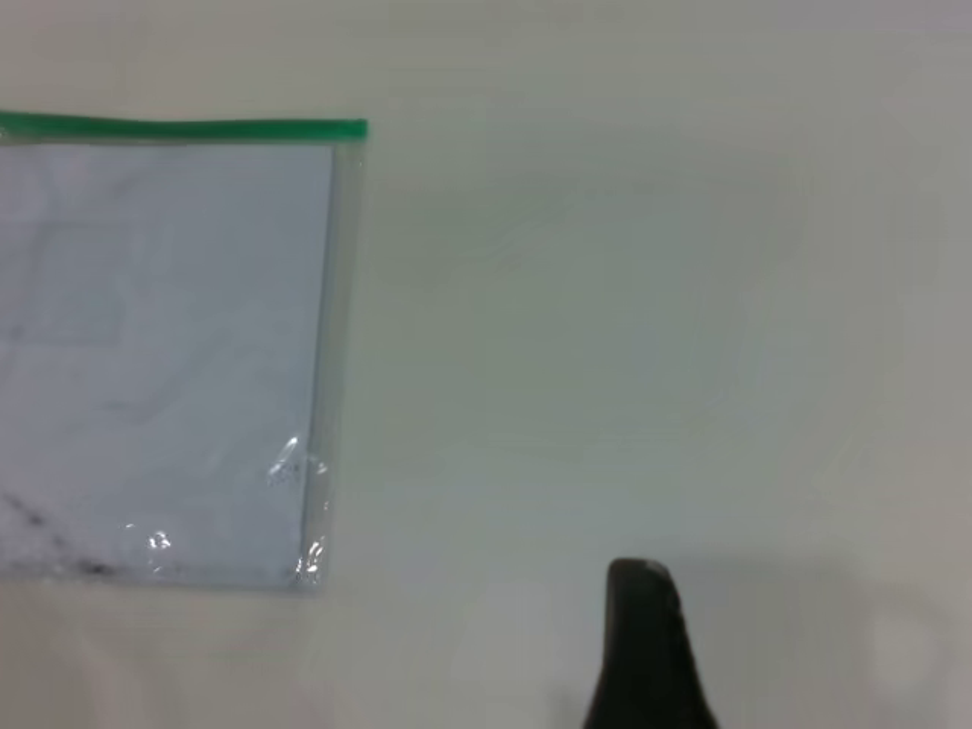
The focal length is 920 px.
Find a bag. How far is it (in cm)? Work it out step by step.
Position in the image: (167, 350)
Endpoints: (173, 585), (183, 122)
Span in the image = √((183 - 173)² + (585 - 122)²) = 463 px
Physical span ≈ 23.9 cm
Distance from the camera = focal length × physical span / span in the image = 920 × 23.9 / 463 = 47.5 cm
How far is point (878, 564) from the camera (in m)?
0.408
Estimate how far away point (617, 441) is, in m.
0.430
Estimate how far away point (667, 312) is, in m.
0.445
